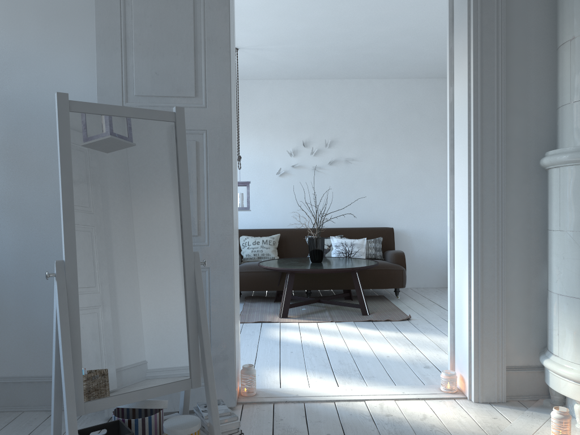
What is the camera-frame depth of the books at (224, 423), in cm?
210.9
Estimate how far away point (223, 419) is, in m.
2.103
